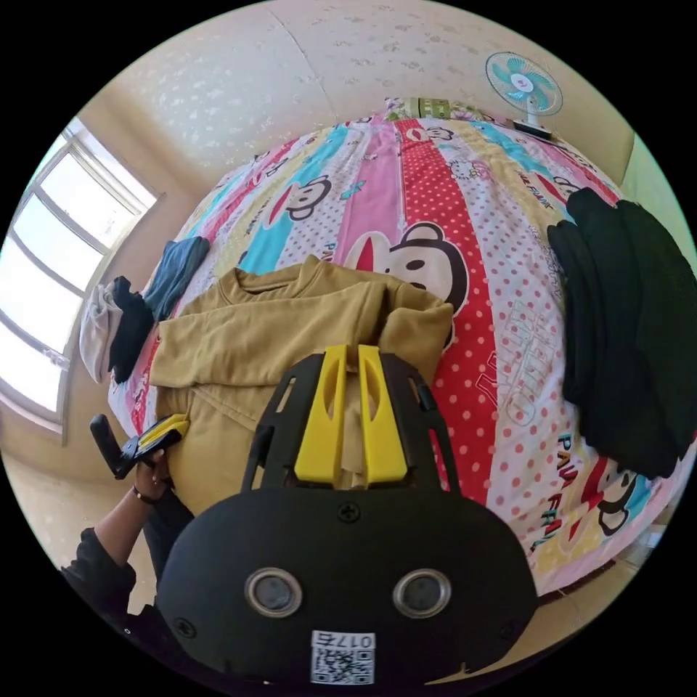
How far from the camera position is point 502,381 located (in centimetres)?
15.6

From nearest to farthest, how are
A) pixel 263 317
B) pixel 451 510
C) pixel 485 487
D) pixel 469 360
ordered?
pixel 451 510
pixel 485 487
pixel 469 360
pixel 263 317

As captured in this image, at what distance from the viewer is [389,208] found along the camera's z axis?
285 mm

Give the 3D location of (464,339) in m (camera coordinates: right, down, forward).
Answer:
(0.114, -0.016, 0.183)

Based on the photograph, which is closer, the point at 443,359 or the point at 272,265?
the point at 443,359

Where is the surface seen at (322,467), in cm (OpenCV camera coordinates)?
(-0.9, 3.7, 6.1)

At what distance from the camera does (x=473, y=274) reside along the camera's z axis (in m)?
0.201

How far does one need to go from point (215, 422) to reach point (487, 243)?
42.7cm

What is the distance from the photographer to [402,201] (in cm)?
28.1

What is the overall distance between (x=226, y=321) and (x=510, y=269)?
38.7 cm

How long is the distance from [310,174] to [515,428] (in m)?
0.682

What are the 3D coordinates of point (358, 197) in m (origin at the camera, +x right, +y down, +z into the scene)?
(0.017, -0.303, 0.322)

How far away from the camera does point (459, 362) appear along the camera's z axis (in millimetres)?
177

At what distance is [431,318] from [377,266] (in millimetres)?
119

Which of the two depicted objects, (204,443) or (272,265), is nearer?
(204,443)

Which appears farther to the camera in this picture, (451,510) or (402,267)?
(402,267)

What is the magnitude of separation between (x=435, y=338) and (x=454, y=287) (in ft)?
0.257

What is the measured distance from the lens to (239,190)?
61.8cm

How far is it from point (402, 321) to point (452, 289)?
0.294 feet

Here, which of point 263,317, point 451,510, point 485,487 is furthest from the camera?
point 263,317

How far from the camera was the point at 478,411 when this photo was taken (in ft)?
0.506

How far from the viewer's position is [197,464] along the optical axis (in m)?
0.210

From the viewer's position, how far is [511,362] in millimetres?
159
